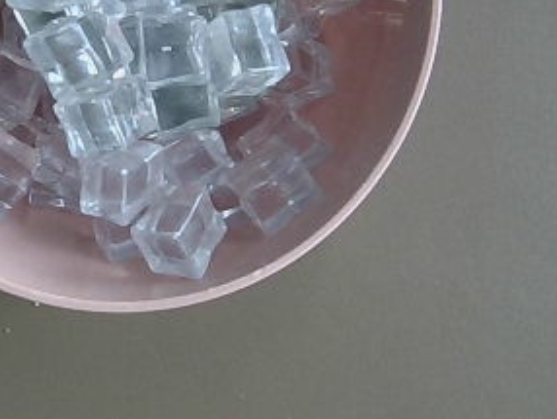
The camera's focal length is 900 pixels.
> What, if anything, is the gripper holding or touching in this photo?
Nothing; no gripper is visible
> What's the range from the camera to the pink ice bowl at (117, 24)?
273 millimeters
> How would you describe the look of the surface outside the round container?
It is a plain, dull grey-brown surface with no bold pattern.
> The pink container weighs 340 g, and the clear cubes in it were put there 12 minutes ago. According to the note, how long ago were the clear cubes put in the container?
12 minutes ago
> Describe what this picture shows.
A pile of clear, ice-like cubes sits in a round pink bowl or dish on a plain grey-brown surface.
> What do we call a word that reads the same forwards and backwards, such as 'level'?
It is called a palindrome.
